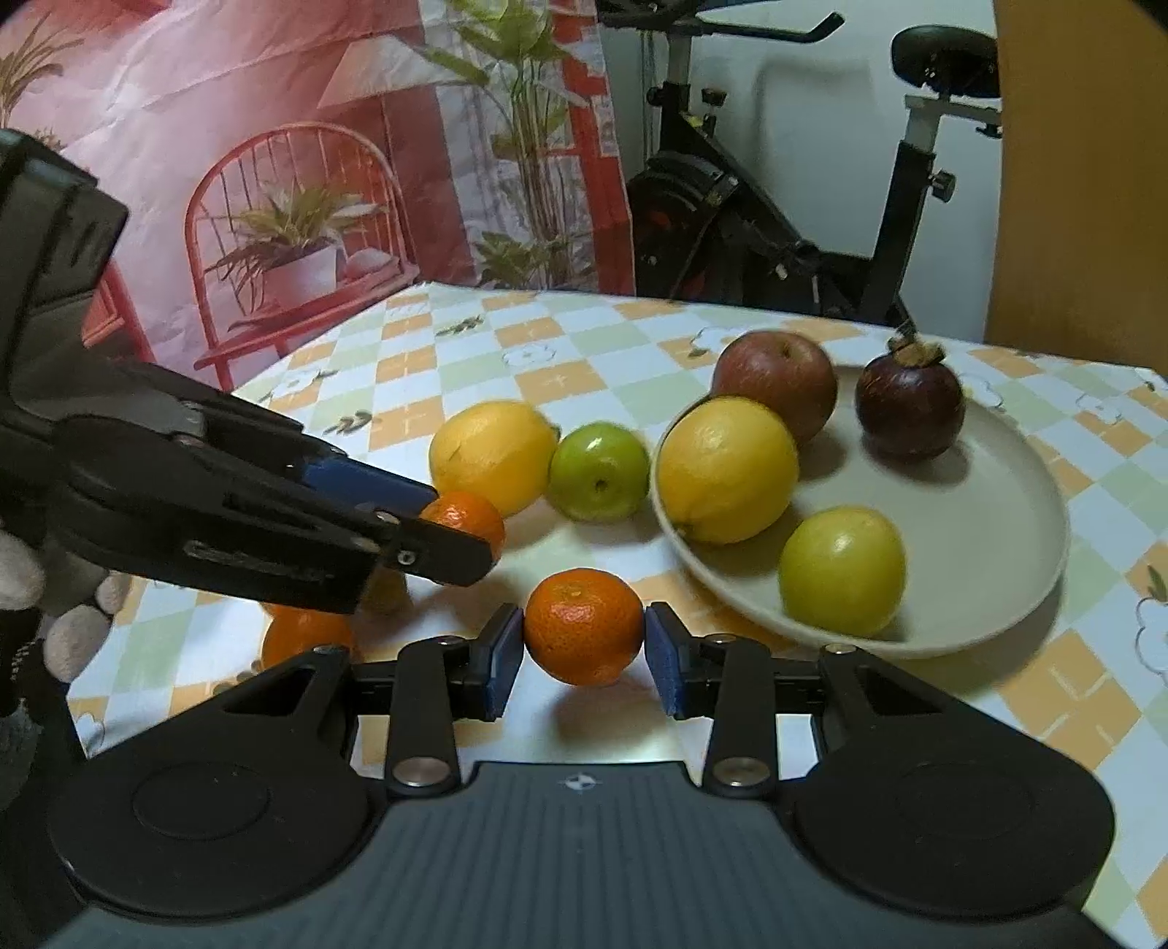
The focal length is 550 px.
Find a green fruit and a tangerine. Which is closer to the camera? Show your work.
Green fruit: pixel (598, 479), depth ≈ 22.7 cm
Tangerine: pixel (582, 617), depth ≈ 13.0 cm
Compare the depths: 13.0 < 22.7
Closer to the camera: tangerine
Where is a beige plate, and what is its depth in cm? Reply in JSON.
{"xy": [979, 515], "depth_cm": 19.9}
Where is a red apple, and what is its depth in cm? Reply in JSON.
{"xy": [780, 370], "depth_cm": 22.7}
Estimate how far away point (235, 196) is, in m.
0.684
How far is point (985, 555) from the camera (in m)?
0.181
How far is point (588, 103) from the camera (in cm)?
94.1
